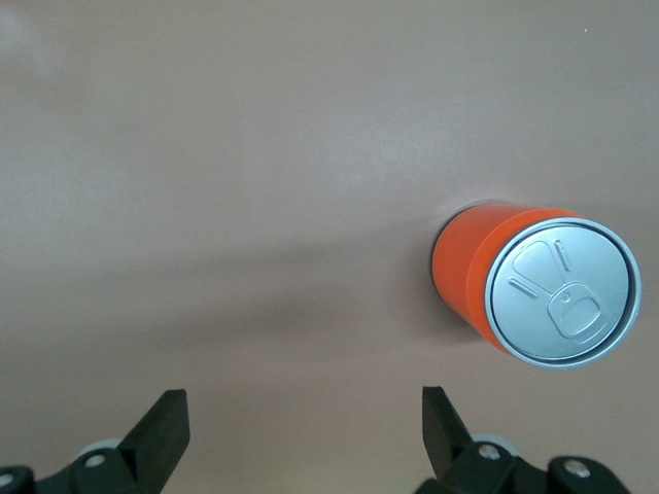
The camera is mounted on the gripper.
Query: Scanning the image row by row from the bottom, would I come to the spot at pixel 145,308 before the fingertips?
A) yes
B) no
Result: B) no
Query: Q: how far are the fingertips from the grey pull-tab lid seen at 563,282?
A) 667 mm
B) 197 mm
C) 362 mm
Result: C) 362 mm
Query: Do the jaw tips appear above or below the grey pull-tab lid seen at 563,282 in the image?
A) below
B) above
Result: A) below
